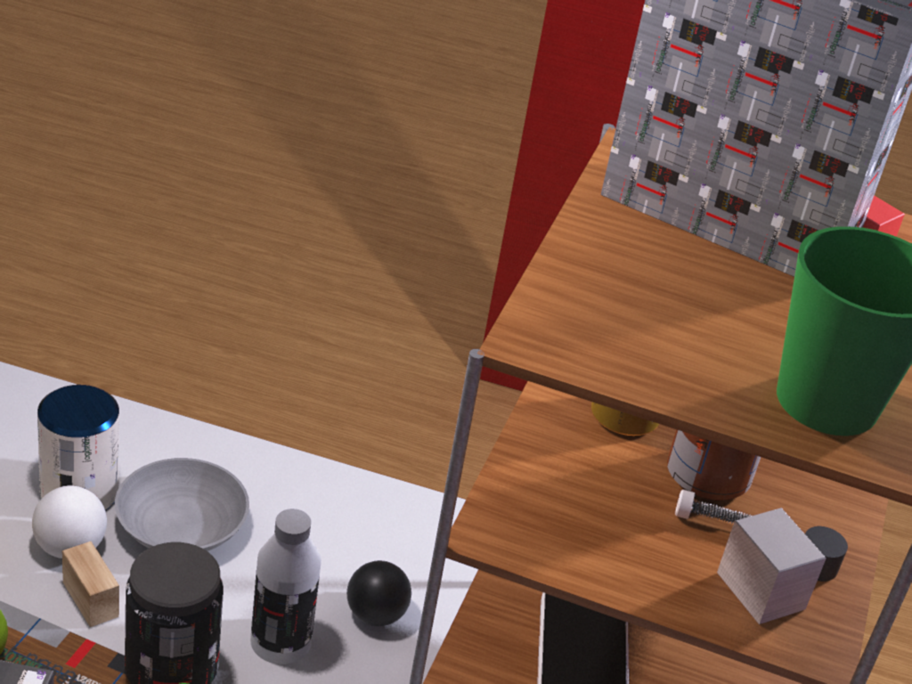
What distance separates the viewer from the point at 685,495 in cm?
107.9

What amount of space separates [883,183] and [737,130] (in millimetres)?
2625

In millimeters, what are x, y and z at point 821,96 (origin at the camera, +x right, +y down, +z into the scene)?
(230, -154, 976)

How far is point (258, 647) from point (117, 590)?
13.4 cm

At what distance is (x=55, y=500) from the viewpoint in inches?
55.07

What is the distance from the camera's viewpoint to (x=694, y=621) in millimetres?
1012

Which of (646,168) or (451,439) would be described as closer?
(646,168)

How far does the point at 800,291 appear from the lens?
883mm

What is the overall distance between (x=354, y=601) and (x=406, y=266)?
5.401ft

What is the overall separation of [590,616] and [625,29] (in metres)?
1.285

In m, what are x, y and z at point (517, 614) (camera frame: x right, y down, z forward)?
(0.048, 0.215, 1.219)

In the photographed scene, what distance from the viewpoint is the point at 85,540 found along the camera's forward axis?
139.9cm

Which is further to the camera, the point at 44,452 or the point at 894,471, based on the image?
the point at 44,452

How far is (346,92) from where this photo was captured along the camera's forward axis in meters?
3.506

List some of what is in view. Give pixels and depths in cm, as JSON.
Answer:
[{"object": "can", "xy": [79, 441], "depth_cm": 141.2}, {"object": "jar", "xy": [173, 615], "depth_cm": 125.3}]

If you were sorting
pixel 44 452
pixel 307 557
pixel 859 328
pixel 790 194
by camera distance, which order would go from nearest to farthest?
1. pixel 859 328
2. pixel 790 194
3. pixel 307 557
4. pixel 44 452

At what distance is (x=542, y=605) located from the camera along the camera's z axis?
122.1 cm

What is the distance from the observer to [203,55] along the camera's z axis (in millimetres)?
3549
